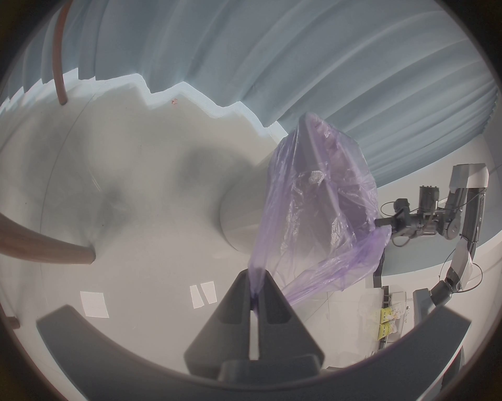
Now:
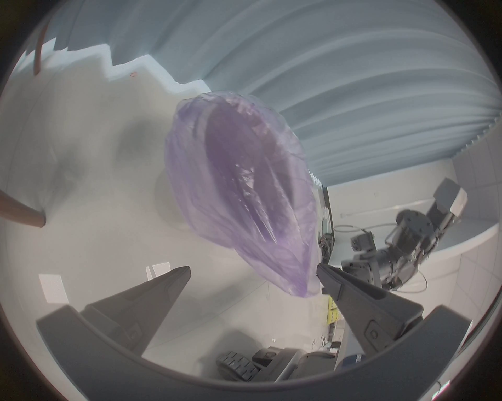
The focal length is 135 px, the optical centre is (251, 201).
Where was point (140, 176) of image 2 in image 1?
[201, 204]
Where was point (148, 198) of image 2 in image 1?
[212, 226]
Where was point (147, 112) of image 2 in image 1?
[197, 138]
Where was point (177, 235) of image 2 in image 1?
[244, 262]
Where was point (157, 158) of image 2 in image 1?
[215, 183]
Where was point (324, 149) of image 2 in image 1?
[365, 151]
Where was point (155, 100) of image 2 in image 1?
[201, 126]
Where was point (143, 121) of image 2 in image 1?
[195, 148]
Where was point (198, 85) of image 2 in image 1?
[237, 107]
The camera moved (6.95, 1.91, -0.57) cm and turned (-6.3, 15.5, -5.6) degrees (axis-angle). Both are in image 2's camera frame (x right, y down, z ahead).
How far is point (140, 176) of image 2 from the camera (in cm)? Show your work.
Same point in image 1: (201, 204)
Lens distortion: too large to triangulate
Estimated depth ~ 24.5 cm
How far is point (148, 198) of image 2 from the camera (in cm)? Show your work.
Same point in image 1: (212, 226)
Lens distortion: too large to triangulate
Estimated depth ~ 25.5 cm
